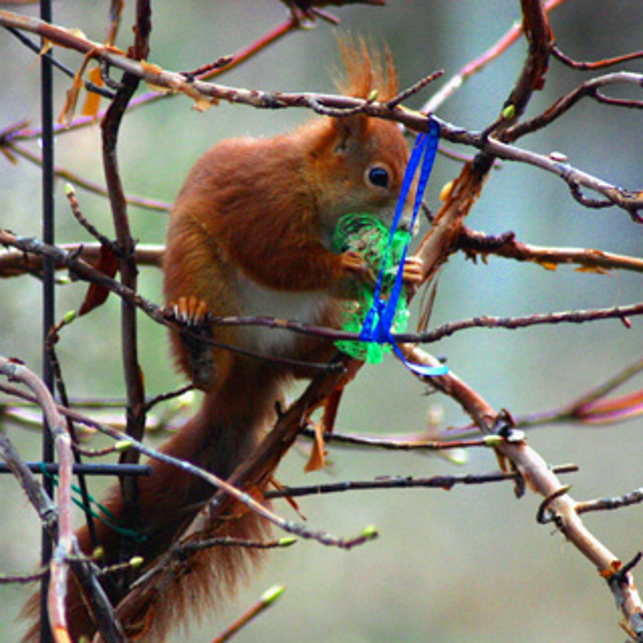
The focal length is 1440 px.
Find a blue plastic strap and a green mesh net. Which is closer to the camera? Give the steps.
Blue plastic strap: pixel (390, 305), depth ≈ 74.8 cm
Green mesh net: pixel (375, 259), depth ≈ 87.7 cm
Depths: 74.8 < 87.7
Closer: blue plastic strap
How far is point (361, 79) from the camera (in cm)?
103.4
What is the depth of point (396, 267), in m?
0.802
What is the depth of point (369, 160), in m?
1.065
